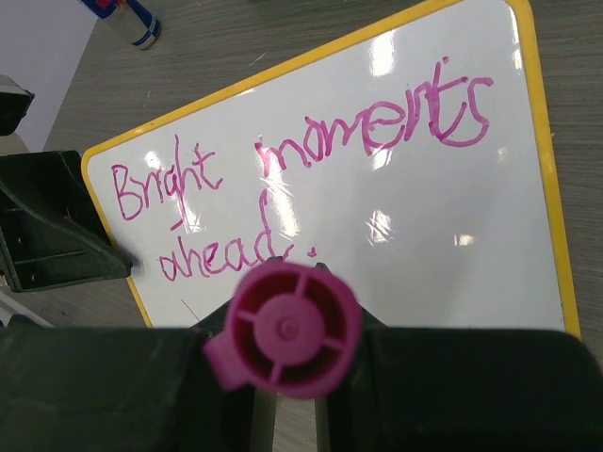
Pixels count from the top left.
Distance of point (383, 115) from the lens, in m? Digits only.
0.180
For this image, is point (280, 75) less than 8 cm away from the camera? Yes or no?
no
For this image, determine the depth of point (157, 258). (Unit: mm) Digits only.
277
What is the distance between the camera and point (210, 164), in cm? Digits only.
23.0
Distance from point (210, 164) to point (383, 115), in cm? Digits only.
11.0
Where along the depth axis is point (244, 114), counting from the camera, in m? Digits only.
0.210
